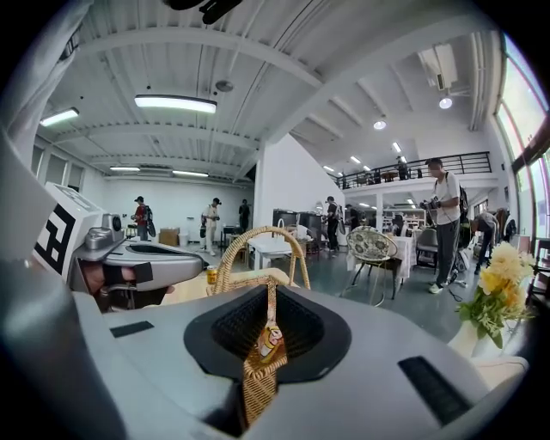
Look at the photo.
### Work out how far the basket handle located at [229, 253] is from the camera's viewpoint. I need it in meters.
I'd say 0.150 meters.

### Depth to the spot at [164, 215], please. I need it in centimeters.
I'd say 379.6 centimeters.

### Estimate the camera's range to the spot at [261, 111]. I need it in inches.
The camera is 66.9 inches from the spot at [261, 111].

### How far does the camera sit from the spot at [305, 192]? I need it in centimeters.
Roughly 360.1 centimeters.

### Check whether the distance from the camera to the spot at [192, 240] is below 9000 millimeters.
yes

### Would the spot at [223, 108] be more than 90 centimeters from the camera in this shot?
yes

